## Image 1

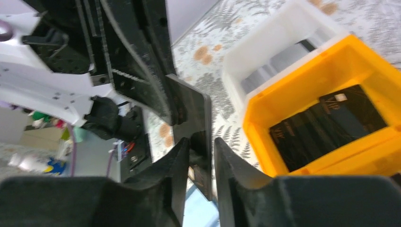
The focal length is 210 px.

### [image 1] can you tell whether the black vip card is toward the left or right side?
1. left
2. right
2

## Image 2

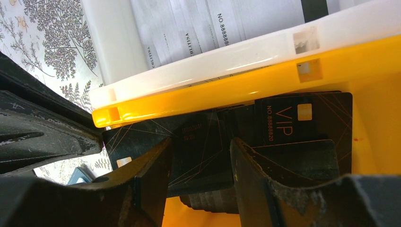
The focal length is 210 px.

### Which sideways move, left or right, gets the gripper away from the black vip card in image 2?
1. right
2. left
2

